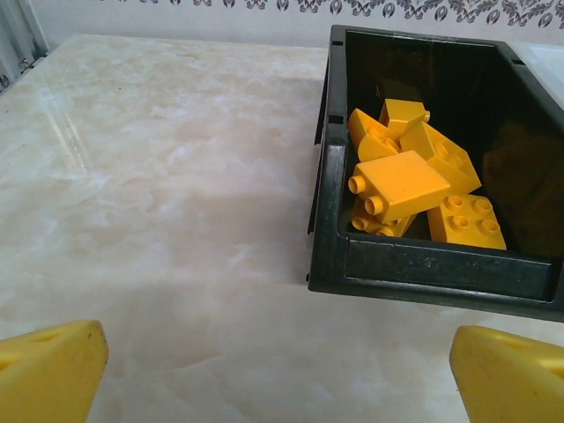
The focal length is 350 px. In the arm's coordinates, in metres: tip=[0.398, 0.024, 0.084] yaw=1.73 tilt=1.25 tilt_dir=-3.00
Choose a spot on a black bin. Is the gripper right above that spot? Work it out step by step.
Black bin: pixel (486, 101)
Spot straight below the gripper: (266, 417)
Error right in the image ≈ 0.141 m
Error up in the image ≈ 0.178 m
Image right, in the arm's axes = (cos(yaw), sin(yaw)) = (cos(1.73), sin(1.73)) = (-0.159, 0.987)
Image up, in the arm's axes = (-sin(yaw), cos(yaw)) = (-0.987, -0.159)
Move = error right × image right + error up × image up = 0.141 × (-0.159, 0.987) + 0.178 × (-0.987, -0.159) = (-0.198, 0.111) m
New position = tip + move = (0.398, 0.024) + (-0.198, 0.111) = (0.200, 0.135) m
Distance to move = √((-0.198)² + 0.111²) = 0.227 m
Lined up (within 0.02 m)? 0.227 ≥ 0.02, so no
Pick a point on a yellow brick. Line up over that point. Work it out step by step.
Yellow brick: pixel (464, 219)
Spot straight below the gripper: (266, 417)
Error right in the image ≈ 0.106 m
Error up in the image ≈ 0.092 m
Image right, in the arm's axes = (cos(yaw), sin(yaw)) = (cos(1.73), sin(1.73)) = (-0.159, 0.987)
Image up, in the arm's axes = (-sin(yaw), cos(yaw)) = (-0.987, -0.159)
Move = error right × image right + error up × image up = 0.106 × (-0.159, 0.987) + 0.092 × (-0.987, -0.159) = (-0.108, 0.090) m
New position = tip + move = (0.398, 0.024) + (-0.108, 0.090) = (0.290, 0.114) m
Distance to move = √((-0.108)² + 0.090²) = 0.141 m
Already lined up (within 0.02 m)? 0.141 ≥ 0.02, so no
